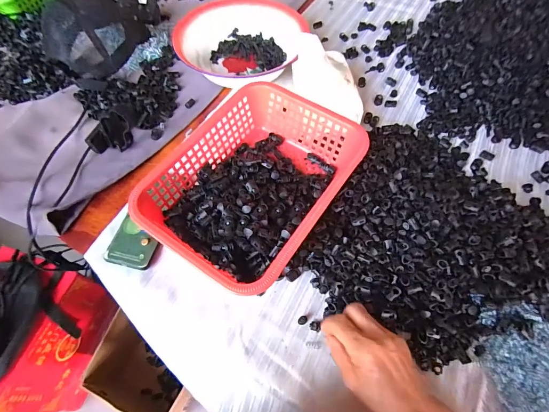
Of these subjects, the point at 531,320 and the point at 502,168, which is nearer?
the point at 531,320

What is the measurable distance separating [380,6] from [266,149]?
0.49 metres

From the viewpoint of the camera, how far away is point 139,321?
42.9 cm

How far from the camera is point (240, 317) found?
401mm

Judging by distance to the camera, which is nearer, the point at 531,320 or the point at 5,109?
the point at 531,320

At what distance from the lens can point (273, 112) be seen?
0.52 metres

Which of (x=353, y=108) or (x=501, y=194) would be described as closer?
(x=501, y=194)

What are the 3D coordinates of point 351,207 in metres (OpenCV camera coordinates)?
(0.108, 0.003, 0.448)

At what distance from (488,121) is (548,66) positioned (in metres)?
0.13

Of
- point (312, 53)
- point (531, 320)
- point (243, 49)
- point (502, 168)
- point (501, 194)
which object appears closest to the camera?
point (531, 320)

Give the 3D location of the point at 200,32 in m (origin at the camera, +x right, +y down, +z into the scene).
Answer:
(-0.151, -0.349, 0.638)

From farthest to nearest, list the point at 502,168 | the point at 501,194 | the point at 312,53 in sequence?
1. the point at 312,53
2. the point at 502,168
3. the point at 501,194

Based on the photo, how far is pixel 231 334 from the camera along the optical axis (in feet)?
1.28

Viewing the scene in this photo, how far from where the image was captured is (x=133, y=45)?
2.165 feet

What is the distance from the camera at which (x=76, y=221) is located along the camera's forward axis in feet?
1.55

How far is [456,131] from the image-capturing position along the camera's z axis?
548mm

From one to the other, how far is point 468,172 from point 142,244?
0.51 m

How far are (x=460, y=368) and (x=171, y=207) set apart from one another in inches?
16.66

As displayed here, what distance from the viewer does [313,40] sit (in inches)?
23.43

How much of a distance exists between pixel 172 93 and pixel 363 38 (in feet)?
1.36

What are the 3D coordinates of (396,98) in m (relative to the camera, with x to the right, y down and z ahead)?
(0.224, -0.196, 0.594)

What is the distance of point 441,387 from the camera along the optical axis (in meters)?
0.36

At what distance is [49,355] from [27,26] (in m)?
0.72
